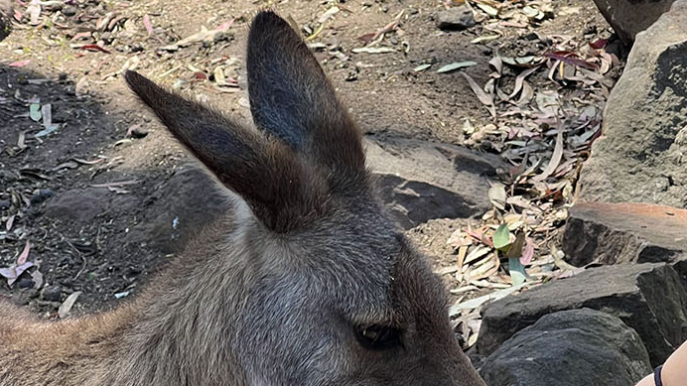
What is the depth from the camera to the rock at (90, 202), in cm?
472.7
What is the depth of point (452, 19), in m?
5.63
